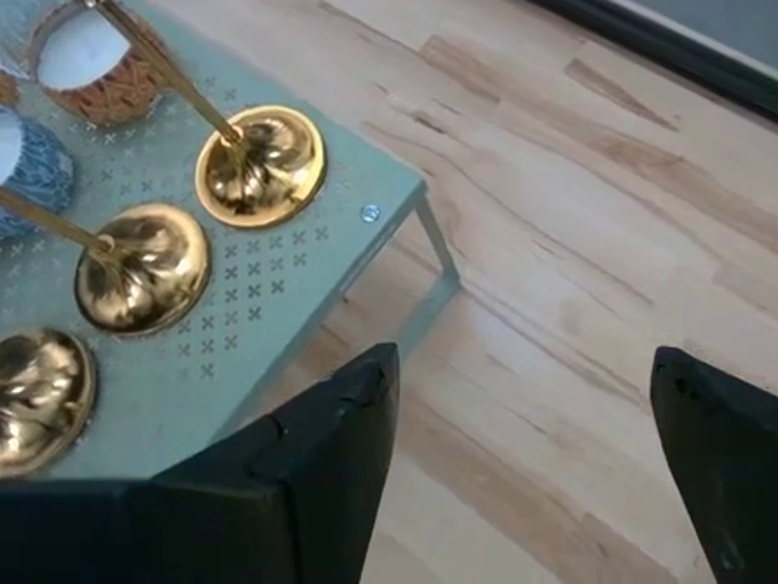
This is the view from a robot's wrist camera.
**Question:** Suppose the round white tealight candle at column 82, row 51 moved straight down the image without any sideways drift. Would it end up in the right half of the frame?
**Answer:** no

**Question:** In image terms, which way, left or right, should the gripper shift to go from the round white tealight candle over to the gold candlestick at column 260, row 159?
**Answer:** right

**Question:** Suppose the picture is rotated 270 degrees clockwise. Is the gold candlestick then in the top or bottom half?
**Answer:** bottom

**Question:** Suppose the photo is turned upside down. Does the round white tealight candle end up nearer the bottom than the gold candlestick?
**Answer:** yes

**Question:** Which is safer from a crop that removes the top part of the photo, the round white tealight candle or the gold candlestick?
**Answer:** the gold candlestick

